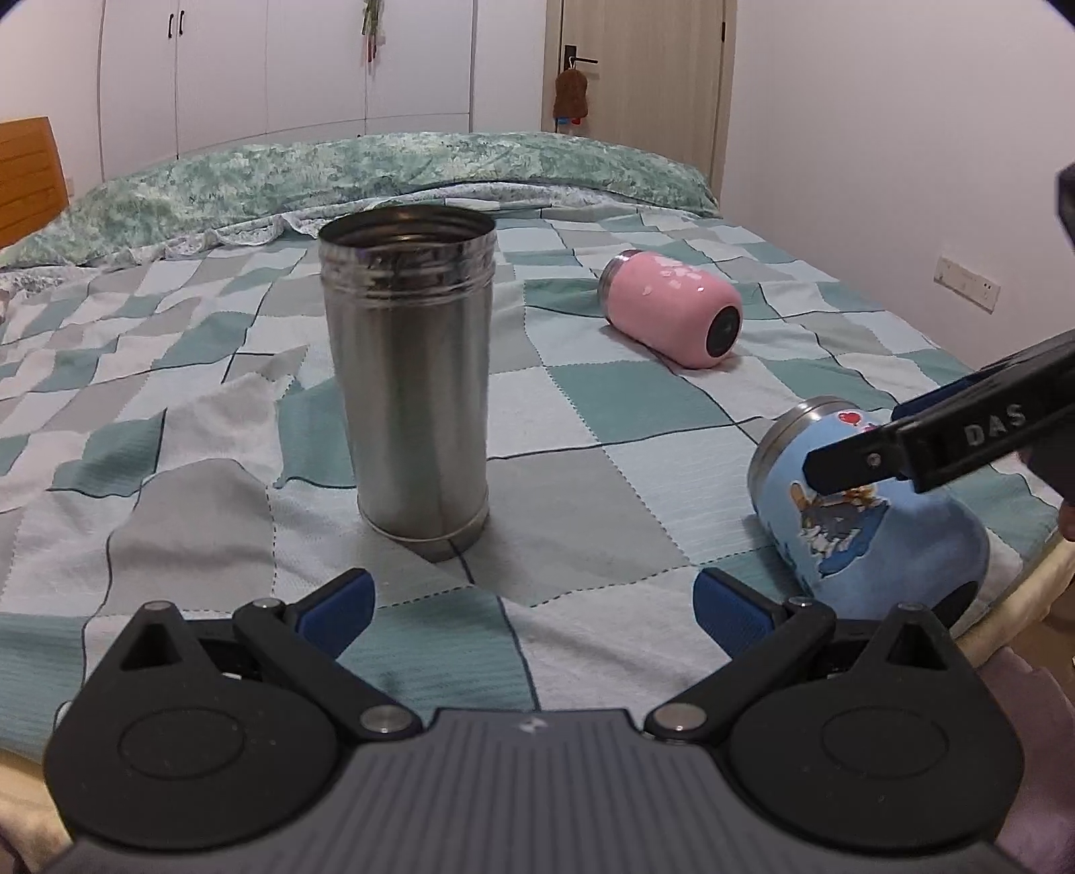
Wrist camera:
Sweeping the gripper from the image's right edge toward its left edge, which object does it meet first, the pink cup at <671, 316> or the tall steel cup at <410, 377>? the pink cup
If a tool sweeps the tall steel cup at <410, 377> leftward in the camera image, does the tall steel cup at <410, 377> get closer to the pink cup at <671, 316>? no
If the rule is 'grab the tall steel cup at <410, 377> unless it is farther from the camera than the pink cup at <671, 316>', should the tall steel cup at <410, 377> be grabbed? yes
